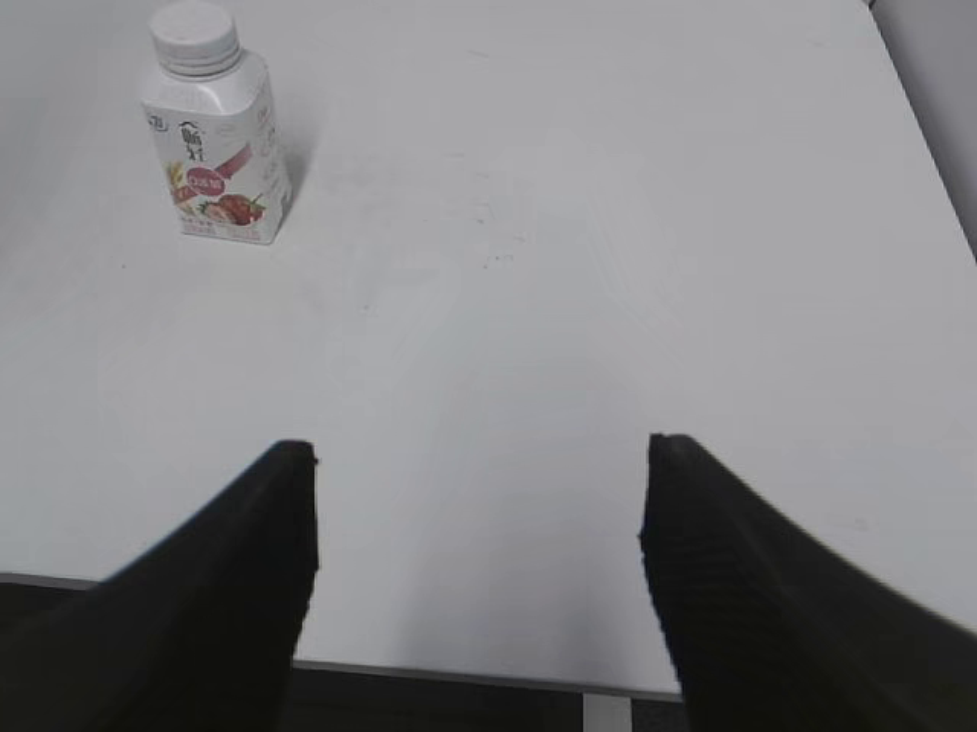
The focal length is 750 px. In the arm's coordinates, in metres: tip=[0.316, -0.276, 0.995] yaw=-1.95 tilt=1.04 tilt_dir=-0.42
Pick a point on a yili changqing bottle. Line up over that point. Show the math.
Yili changqing bottle: pixel (219, 145)
Going straight down, the gripper lands at: (438, 725)
Gap right in the image ≈ -0.121 m
Gap up in the image ≈ 0.258 m
Image right, in the arm's axes = (cos(yaw), sin(yaw)) = (cos(-1.95), sin(-1.95)) = (-0.370, -0.929)
Image up, in the arm's axes = (-sin(yaw), cos(yaw)) = (0.929, -0.370)
Move = gap right × image right + gap up × image up = -0.121 × (-0.370, -0.929) + 0.258 × (0.929, -0.370) = (0.284, 0.017) m
New position = tip + move = (0.316, -0.276) + (0.284, 0.017) = (0.600, -0.259) m
Distance to move = √(0.284² + 0.017²) = 0.285 m
Lined up to begin with (within 0.02 m)? 0.285 ≥ 0.02, so no
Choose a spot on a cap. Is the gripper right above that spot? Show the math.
Cap: pixel (193, 34)
Going straight down, the gripper lands at: (438, 725)
Gap right in the image ≈ -0.127 m
Gap up in the image ≈ 0.278 m
Image right, in the arm's axes = (cos(yaw), sin(yaw)) = (cos(-1.95), sin(-1.95)) = (-0.370, -0.929)
Image up, in the arm's axes = (-sin(yaw), cos(yaw)) = (0.929, -0.370)
Move = gap right × image right + gap up × image up = -0.127 × (-0.370, -0.929) + 0.278 × (0.929, -0.370) = (0.305, 0.015) m
New position = tip + move = (0.316, -0.276) + (0.305, 0.015) = (0.621, -0.261) m
Distance to move = √(0.305² + 0.015²) = 0.305 m
Lined up (within 0.02 m)? 0.305 ≥ 0.02, so no
